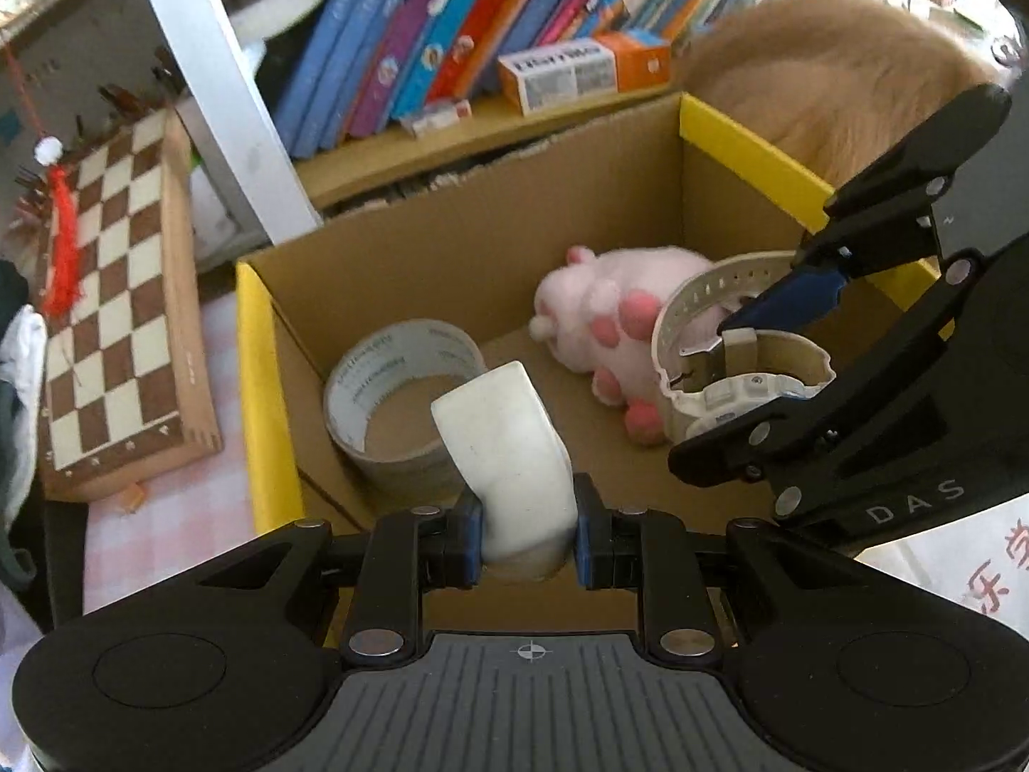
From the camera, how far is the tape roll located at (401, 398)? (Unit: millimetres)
~289 millimetres
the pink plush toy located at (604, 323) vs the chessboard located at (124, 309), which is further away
the chessboard
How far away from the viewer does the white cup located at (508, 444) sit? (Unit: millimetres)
~126 millimetres
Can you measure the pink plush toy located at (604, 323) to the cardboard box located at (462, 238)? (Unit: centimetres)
~8.0 centimetres
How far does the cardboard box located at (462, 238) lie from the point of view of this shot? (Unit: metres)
~0.248 metres
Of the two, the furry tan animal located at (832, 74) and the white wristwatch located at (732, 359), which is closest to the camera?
the white wristwatch
